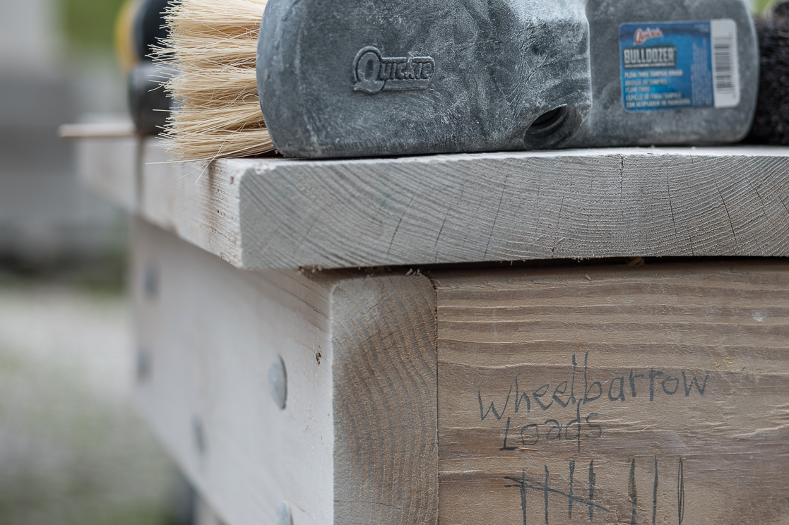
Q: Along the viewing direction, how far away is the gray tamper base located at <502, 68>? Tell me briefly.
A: Measured from the camera, the gray tamper base located at <502, 68> is 704 mm away.
